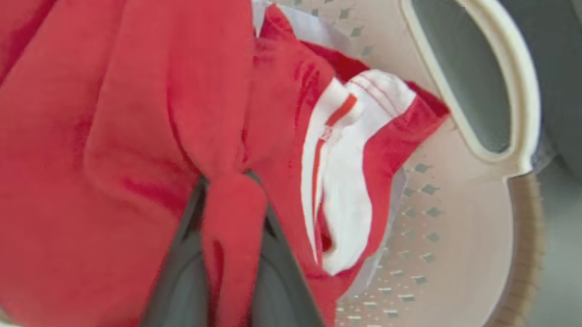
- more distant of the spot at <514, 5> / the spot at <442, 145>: The spot at <514, 5>
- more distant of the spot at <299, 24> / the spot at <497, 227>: The spot at <299, 24>
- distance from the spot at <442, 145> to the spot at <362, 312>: 97 mm
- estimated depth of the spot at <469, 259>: 198 mm
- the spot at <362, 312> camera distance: 208 mm
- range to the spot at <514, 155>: 186 mm
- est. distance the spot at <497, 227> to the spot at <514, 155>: 35 mm
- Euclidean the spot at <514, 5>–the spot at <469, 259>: 277 mm
